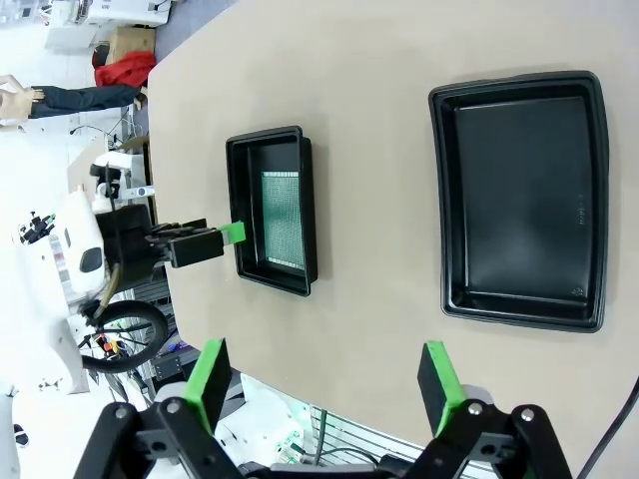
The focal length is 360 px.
Judge whether the spot at pixel [21, 151] lies more than 5000 mm away from the camera. no
Where along the depth axis is the spot at pixel [68, 124], counting from the camera? 2441 mm
Judge whether the spot at pixel [410, 127] lies more than 600 mm away from the camera. no
How far is it from the spot at pixel [410, 127] over to the spot at pixel [167, 99]? 500 mm
